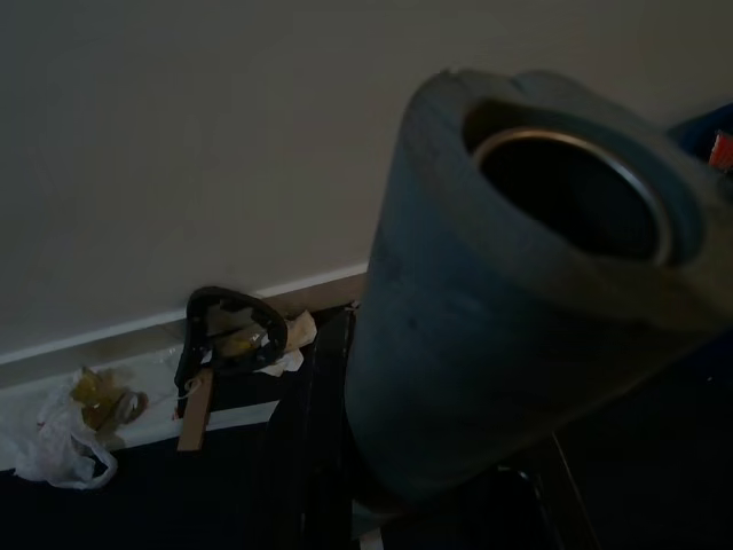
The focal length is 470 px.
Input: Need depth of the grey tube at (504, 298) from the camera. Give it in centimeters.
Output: Its depth is about 4.6 centimeters.
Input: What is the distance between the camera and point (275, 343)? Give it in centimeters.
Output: Point (275, 343) sits about 67.1 centimeters away.
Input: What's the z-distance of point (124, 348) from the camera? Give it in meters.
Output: 0.720 meters.
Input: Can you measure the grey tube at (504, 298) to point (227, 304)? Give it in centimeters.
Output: Around 63.9 centimeters, point to point.
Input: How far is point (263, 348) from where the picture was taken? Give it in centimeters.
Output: Somewhere near 68.1 centimeters.
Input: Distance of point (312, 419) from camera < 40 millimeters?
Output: no
